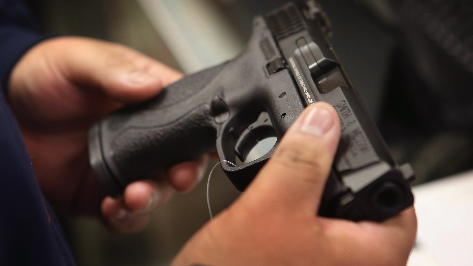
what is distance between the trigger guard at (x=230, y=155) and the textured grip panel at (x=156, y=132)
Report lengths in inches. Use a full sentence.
The direct distance between the trigger guard at (x=230, y=155) and the textured grip panel at (x=156, y=132) works out to 1.5 in.
